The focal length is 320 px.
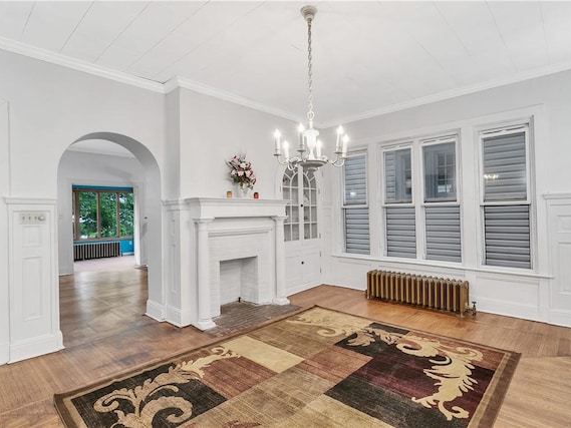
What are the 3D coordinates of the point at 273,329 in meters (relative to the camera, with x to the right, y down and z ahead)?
(-0.15, 1.45, 4.03)

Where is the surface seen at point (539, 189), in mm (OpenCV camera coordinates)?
(3262, -309, 4090)

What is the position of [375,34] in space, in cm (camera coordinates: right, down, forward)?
(89, -177, 314)

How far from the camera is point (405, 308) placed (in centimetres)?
484

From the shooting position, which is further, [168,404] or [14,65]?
[14,65]

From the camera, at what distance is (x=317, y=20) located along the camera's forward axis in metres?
2.91

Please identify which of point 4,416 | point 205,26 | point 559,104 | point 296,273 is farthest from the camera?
point 296,273

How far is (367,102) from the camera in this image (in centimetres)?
516

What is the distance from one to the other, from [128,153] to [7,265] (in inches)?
251

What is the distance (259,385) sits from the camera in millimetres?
2751

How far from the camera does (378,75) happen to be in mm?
4135

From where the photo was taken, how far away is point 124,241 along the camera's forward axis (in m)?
12.2

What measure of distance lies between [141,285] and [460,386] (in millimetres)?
6001

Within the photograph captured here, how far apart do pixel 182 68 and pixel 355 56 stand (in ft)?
6.76

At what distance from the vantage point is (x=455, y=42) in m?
3.35

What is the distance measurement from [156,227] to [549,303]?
210 inches

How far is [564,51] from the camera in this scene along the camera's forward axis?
11.9 ft

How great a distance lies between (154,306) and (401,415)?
350cm

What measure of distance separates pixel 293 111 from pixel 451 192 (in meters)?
2.88

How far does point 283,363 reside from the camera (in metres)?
3.14

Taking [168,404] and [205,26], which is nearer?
[168,404]

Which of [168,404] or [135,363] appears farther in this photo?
[135,363]

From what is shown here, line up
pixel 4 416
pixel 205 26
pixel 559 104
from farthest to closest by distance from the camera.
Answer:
pixel 559 104
pixel 205 26
pixel 4 416
